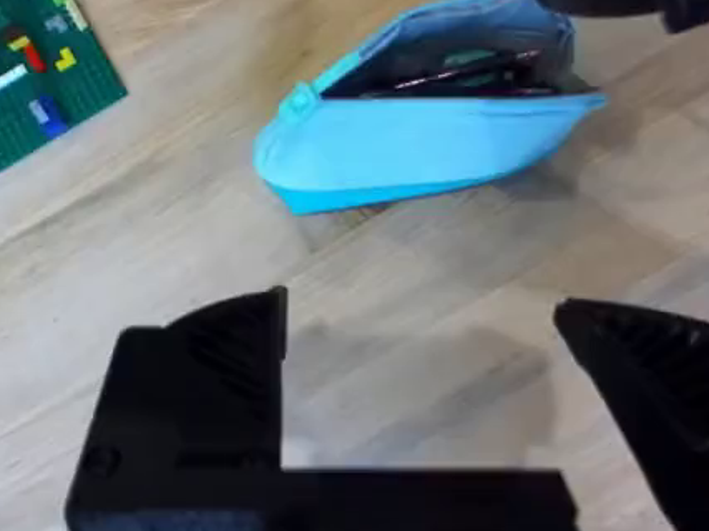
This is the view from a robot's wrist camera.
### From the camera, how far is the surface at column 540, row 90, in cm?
Estimated at 43.6 centimeters.

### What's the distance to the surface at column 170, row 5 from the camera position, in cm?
Maybe 49.8 centimeters.

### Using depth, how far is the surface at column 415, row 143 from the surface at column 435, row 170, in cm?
That's roughly 3.2 centimeters.

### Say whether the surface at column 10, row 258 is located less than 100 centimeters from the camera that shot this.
Yep

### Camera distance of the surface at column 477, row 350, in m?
The depth is 0.445 meters.

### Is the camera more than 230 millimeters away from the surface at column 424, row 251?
Yep

